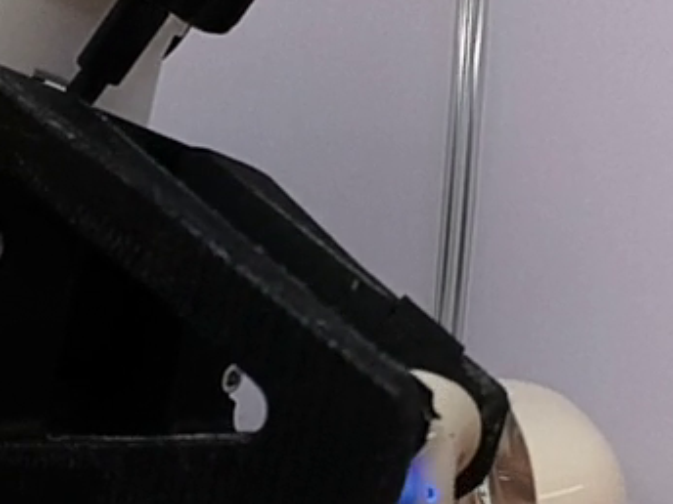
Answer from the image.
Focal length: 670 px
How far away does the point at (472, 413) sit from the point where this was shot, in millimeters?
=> 78 millimeters
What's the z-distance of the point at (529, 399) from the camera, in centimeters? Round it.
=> 8 centimeters
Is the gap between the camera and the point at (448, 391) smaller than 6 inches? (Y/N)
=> Y
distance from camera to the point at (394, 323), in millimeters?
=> 92 millimeters
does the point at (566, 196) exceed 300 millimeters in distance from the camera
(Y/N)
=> Y
